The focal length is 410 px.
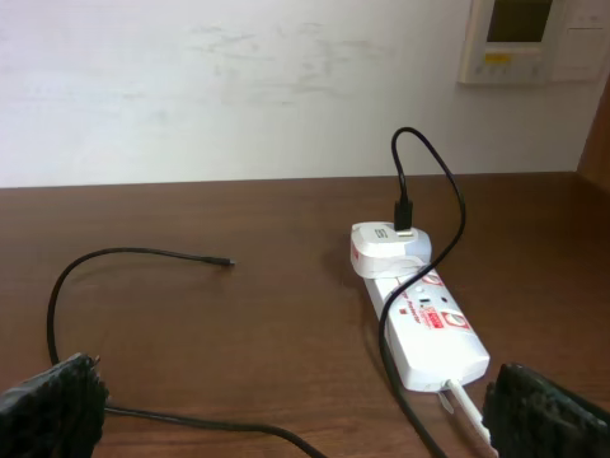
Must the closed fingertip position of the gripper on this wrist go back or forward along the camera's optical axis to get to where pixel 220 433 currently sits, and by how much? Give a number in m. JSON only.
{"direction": "forward", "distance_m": 0.172}

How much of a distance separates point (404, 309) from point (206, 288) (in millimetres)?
186

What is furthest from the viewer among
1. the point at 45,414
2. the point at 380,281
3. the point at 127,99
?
the point at 127,99

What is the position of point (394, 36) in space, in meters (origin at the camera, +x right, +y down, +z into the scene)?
(0.120, -0.257, 0.549)

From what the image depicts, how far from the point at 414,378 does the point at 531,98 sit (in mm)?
513

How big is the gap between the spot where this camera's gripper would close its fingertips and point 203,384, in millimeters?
230

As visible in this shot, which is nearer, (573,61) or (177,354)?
(177,354)

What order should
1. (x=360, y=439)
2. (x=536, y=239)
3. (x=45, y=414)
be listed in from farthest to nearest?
(x=536, y=239) → (x=360, y=439) → (x=45, y=414)

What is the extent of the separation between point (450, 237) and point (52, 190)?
0.542 metres

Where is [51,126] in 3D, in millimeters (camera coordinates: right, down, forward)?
(-345, -139, 551)

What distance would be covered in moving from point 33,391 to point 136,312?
12.27 inches

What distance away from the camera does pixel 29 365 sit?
0.308m

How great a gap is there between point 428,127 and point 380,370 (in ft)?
1.385

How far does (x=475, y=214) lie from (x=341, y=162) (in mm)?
207

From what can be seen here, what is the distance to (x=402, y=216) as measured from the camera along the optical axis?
0.376 m

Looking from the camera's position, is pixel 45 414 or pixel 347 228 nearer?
pixel 45 414

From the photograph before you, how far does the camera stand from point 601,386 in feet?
1.016

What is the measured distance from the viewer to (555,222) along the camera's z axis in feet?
1.755

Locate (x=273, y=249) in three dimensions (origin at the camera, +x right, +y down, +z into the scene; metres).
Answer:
(-0.034, 0.023, 0.457)

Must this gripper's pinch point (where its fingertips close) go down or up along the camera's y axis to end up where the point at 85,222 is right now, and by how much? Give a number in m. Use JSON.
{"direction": "up", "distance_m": 0.043}

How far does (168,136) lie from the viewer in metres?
0.580

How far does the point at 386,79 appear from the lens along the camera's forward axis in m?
0.577

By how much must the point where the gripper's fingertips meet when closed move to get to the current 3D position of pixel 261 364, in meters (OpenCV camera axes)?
(-0.032, 0.070, 0.222)

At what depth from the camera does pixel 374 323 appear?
36.1 centimetres

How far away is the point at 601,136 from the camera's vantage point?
2.086ft

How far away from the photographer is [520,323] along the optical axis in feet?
1.200

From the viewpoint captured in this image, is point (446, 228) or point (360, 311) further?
point (446, 228)
